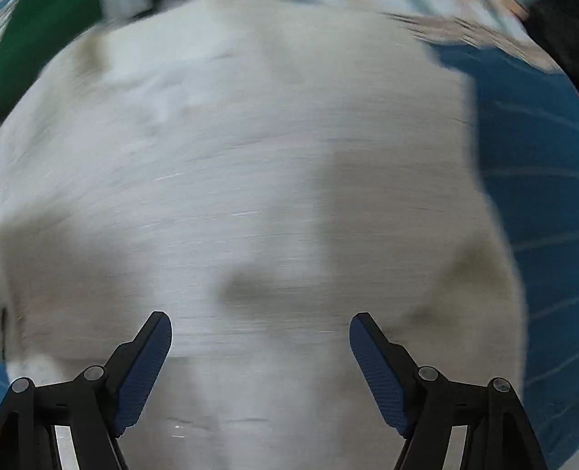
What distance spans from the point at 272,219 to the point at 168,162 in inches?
3.53

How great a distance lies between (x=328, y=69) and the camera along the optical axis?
0.649 ft

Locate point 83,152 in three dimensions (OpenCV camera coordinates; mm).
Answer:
(-182, -77, 193)

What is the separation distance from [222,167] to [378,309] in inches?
5.60

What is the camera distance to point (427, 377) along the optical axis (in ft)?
0.232

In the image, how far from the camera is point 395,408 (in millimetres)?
67

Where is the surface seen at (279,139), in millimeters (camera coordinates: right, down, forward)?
(-6, -67, 190)

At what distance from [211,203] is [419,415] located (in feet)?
0.556

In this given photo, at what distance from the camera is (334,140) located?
0.190 m

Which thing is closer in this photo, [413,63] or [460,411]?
[460,411]

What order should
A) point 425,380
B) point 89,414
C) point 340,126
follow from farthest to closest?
1. point 340,126
2. point 425,380
3. point 89,414

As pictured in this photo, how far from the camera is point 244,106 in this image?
0.635 feet

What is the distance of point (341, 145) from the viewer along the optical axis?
18.9 cm

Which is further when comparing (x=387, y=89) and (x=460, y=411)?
(x=387, y=89)

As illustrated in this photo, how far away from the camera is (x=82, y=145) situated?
19.4 centimetres

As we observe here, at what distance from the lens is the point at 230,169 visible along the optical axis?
0.187 m

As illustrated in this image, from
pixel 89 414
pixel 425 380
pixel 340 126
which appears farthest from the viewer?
pixel 340 126

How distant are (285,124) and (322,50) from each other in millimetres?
85

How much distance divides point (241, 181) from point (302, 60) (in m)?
0.117

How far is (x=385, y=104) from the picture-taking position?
194mm

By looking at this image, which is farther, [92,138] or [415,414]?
[92,138]

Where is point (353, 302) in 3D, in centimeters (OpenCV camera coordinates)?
(4.2, 4.3, 17.4)

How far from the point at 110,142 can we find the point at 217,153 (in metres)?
0.102
